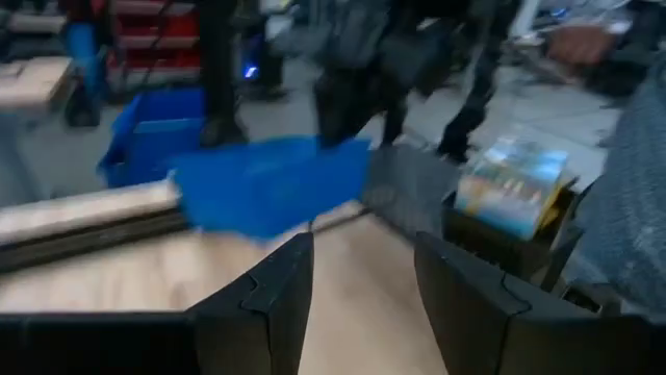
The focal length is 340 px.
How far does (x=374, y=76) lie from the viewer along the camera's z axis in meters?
0.314

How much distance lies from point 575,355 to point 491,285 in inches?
0.95

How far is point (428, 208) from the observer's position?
444 mm

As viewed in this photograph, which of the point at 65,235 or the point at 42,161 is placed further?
the point at 42,161

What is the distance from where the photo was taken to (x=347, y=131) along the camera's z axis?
33.0 centimetres

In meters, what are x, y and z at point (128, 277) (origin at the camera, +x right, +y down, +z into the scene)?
(-0.298, 0.125, 0.480)

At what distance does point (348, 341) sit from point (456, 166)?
0.331m

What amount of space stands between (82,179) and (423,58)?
2.582m

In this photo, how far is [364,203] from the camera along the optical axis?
0.444 metres

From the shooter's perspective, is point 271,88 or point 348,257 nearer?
point 348,257

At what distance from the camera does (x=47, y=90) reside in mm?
1364

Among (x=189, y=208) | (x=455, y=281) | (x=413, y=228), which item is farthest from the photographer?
(x=413, y=228)

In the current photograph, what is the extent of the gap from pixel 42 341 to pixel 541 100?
17.782 ft

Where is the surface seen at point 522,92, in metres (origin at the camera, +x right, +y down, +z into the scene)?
(2.533, -1.332, 4.529)

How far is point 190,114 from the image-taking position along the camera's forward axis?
6.593 feet

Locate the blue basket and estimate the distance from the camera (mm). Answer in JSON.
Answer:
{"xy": [264, 182], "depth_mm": 222}

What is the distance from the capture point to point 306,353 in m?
0.401

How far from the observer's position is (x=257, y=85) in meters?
3.836
